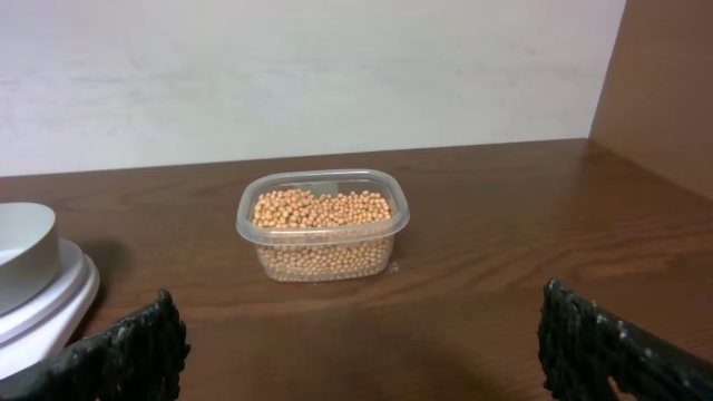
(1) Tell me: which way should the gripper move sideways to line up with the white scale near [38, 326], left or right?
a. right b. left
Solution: b
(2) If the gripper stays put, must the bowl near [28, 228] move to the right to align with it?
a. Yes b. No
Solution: a
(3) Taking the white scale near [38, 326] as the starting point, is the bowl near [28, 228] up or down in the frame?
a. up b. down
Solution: a
